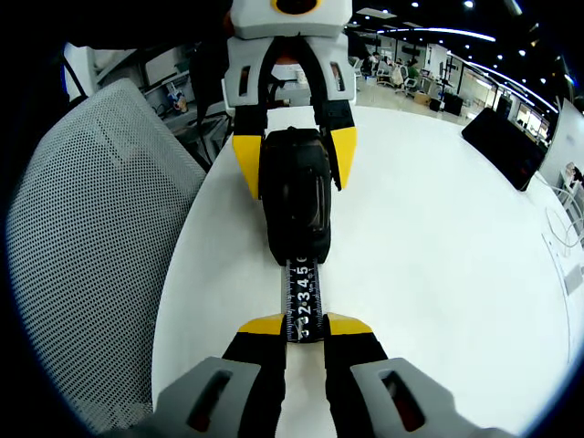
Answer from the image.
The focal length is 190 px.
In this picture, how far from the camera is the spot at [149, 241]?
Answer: Depth: 16.3 centimeters.
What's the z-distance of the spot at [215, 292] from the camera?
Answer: 13.8 centimeters, roughly.
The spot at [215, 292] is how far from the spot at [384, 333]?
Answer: Somewhere around 13.1 centimeters.
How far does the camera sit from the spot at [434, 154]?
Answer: Approximately 26.2 centimeters.
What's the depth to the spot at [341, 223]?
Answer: About 17.6 centimeters.
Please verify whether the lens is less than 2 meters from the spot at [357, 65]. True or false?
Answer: False
